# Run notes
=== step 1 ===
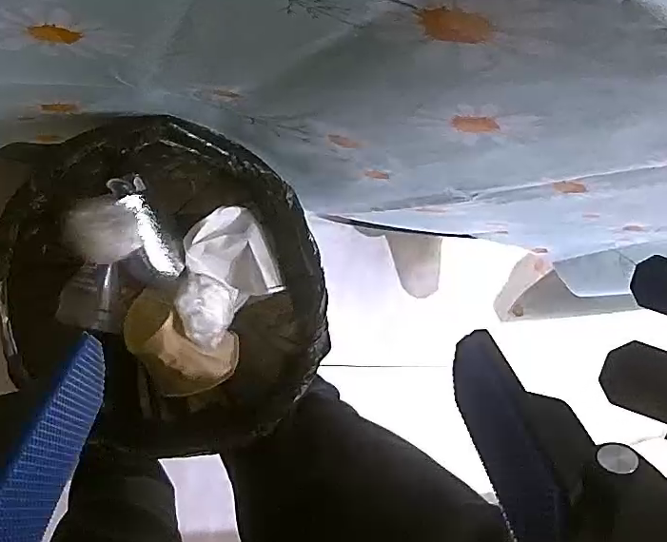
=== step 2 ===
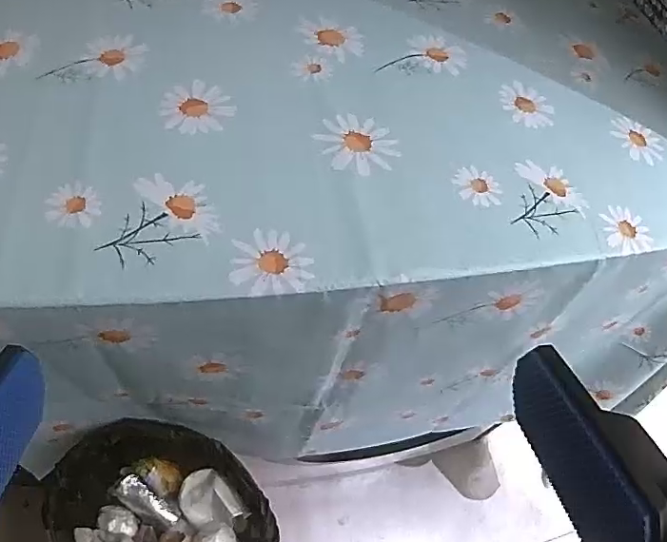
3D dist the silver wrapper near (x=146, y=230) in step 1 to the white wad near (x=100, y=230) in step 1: 4 cm
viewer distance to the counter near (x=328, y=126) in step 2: 46 cm
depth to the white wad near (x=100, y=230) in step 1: 44 cm
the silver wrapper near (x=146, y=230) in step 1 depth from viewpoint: 45 cm
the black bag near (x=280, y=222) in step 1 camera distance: 47 cm
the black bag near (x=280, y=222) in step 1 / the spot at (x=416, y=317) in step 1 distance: 77 cm
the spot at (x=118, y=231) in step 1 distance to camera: 44 cm
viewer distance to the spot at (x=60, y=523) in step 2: 57 cm
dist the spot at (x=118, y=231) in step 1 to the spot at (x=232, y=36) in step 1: 29 cm
